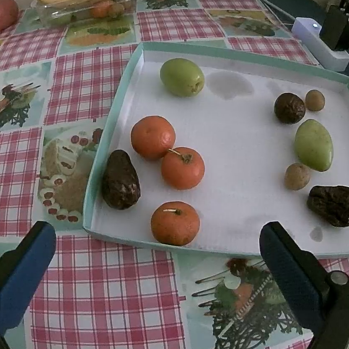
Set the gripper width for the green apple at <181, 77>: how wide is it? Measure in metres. 0.047 metres.
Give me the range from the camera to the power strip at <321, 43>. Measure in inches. 12.4 inches.
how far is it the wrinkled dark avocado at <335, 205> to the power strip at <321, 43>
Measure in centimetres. 27.5 centimetres.
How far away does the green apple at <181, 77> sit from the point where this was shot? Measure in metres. 0.256 metres.
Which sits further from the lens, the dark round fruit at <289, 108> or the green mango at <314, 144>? The dark round fruit.
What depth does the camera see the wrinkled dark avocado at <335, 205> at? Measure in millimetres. 181 millimetres.
